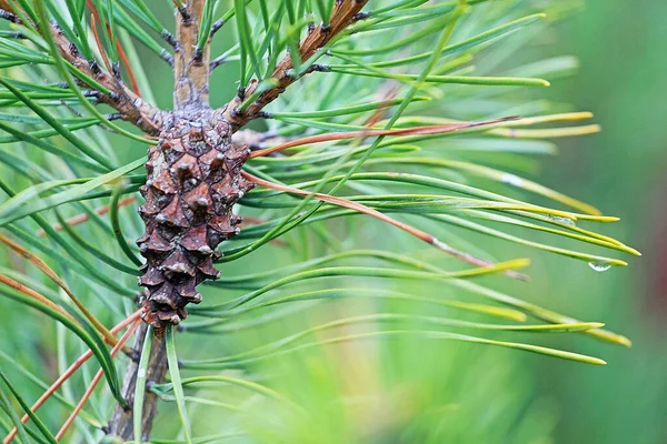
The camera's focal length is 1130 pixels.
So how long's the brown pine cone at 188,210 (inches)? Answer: About 1.7 inches
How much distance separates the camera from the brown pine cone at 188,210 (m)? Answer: About 0.223 meters
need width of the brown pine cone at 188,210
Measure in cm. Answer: About 2.0 centimeters
